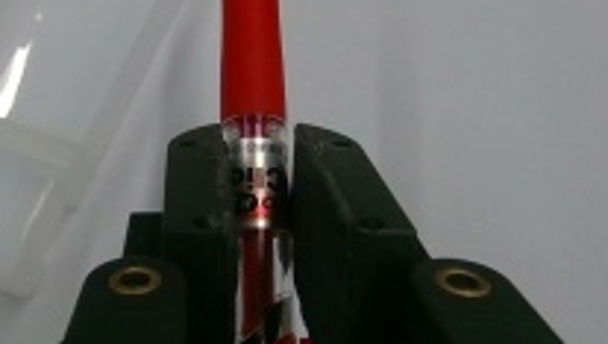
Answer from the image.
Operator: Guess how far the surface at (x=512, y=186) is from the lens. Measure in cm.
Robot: Around 20 cm.
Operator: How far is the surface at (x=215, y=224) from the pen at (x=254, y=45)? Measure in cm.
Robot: 4 cm or so.
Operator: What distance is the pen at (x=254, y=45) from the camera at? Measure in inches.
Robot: That's 4 in.
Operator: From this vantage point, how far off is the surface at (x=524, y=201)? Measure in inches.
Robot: Maybe 8 in.
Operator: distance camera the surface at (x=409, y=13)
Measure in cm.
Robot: Its depth is about 23 cm.
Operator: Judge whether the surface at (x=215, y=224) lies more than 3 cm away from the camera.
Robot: Yes
